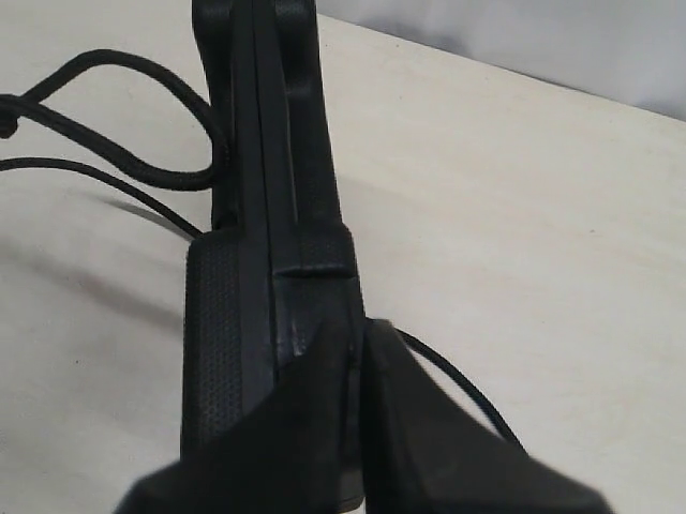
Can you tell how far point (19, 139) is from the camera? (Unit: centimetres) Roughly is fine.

46

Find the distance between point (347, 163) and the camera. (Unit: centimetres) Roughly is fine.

48

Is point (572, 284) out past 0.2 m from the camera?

Yep.

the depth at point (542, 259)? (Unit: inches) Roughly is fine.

17

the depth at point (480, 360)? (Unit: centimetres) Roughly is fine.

39

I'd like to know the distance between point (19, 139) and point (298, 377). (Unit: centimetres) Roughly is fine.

47

